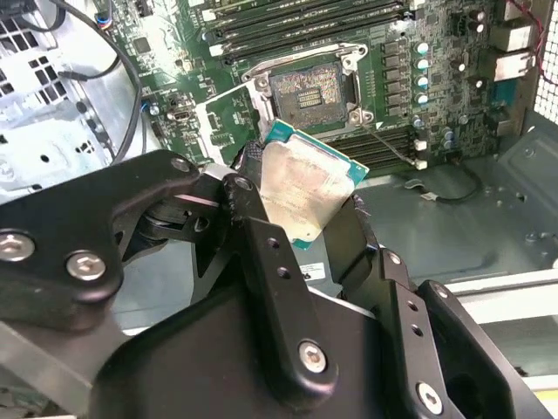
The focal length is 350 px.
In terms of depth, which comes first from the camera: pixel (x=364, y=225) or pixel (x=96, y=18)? Of pixel (x=364, y=225) and pixel (x=96, y=18), the one in front from the camera's view is pixel (x=364, y=225).
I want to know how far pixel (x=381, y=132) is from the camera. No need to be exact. In this image, the depth of pixel (x=381, y=132) is roughly 31 centimetres.
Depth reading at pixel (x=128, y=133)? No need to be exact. The distance between the lens and pixel (x=128, y=133) is 27 centimetres.
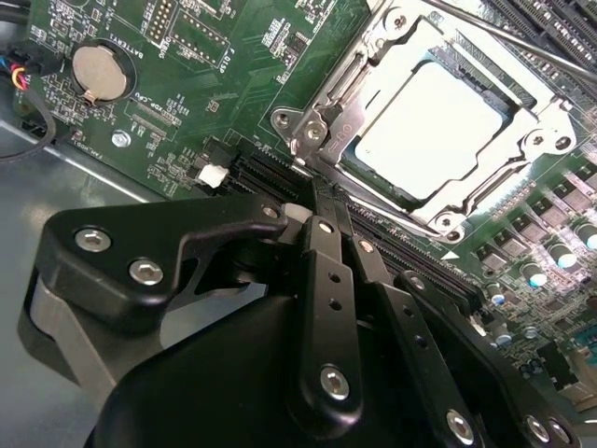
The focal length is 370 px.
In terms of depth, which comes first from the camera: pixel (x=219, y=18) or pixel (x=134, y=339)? Of pixel (x=219, y=18) and pixel (x=134, y=339), the one in front from the camera's view is pixel (x=134, y=339).
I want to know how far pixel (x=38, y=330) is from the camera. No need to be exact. In this image, the depth of pixel (x=38, y=330) is roughly 8 centimetres.
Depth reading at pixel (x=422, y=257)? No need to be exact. The distance between the lens and pixel (x=422, y=257) is 17 centimetres.
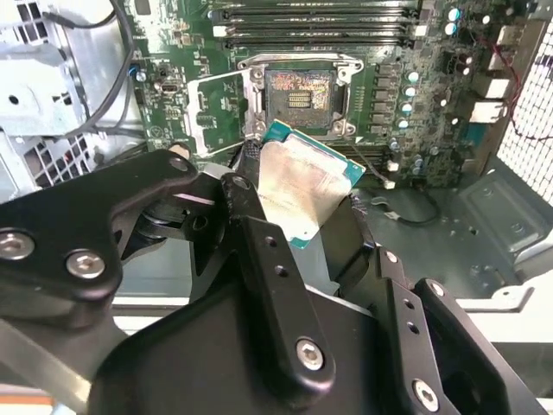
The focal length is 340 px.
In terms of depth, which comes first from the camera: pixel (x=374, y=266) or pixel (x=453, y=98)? Of pixel (x=374, y=266) and pixel (x=453, y=98), the one in front from the camera's view is pixel (x=374, y=266).
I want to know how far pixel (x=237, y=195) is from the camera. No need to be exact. In this image, the depth of pixel (x=237, y=195) is roughly 11 centimetres.
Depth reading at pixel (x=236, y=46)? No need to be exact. The distance between the lens and pixel (x=236, y=46) is 27 centimetres.
